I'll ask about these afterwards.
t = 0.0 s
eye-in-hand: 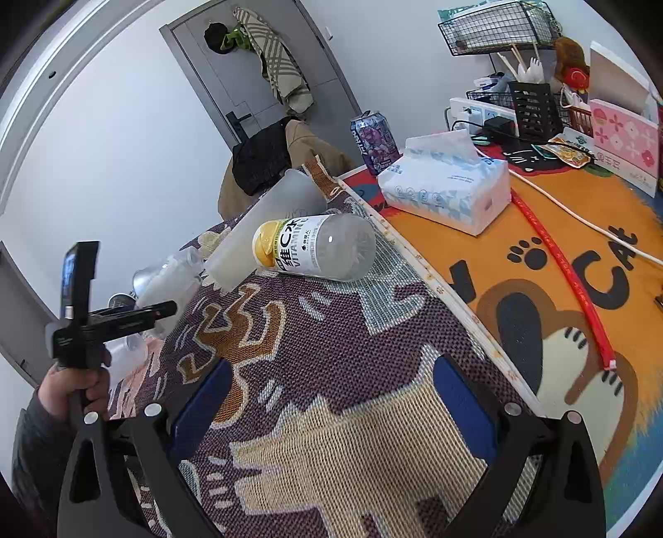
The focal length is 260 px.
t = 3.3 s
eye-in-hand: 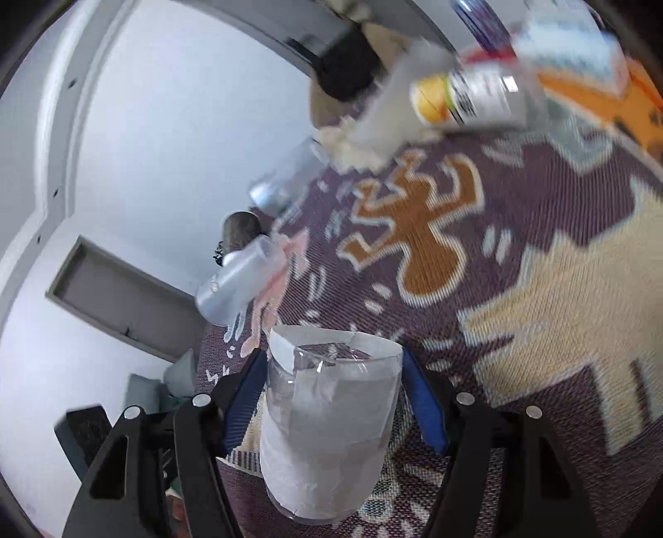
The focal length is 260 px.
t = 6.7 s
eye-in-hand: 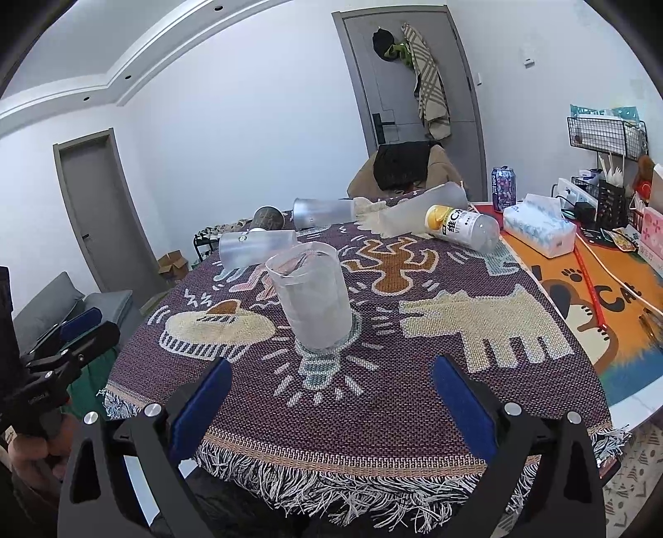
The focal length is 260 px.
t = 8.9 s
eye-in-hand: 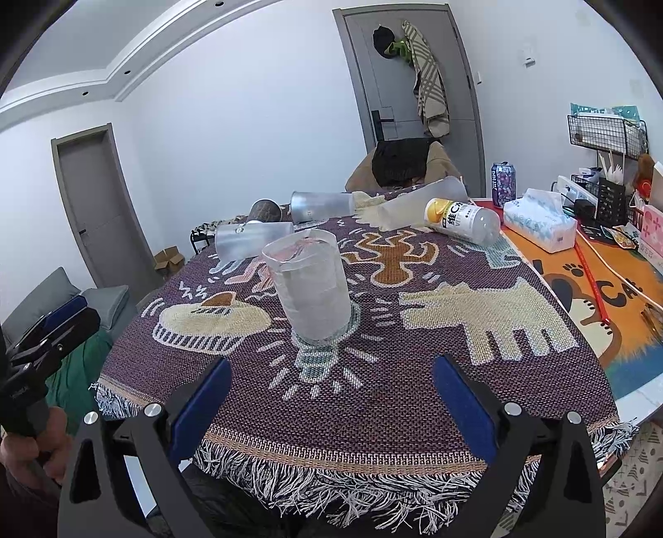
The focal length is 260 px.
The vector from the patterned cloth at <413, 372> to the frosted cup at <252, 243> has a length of 16 inches.
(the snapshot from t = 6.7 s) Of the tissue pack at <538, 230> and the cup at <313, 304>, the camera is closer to the cup.
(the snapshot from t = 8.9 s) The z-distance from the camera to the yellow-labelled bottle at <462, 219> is 14 inches.
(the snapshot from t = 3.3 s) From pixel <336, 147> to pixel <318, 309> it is 13 inches.
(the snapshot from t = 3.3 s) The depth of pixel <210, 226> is 81 inches.
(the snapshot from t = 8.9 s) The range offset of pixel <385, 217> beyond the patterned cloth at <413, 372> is 11 inches.
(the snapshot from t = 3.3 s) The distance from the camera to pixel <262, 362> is 4 inches.
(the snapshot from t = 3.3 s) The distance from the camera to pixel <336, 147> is 17 inches.
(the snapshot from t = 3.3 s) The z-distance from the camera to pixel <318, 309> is 10 inches.
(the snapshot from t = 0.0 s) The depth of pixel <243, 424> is 7 inches.
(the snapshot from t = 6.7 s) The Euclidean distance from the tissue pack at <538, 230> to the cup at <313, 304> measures 15 inches.
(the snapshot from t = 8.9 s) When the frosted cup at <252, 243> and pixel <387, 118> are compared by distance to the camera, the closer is the frosted cup at <252, 243>.
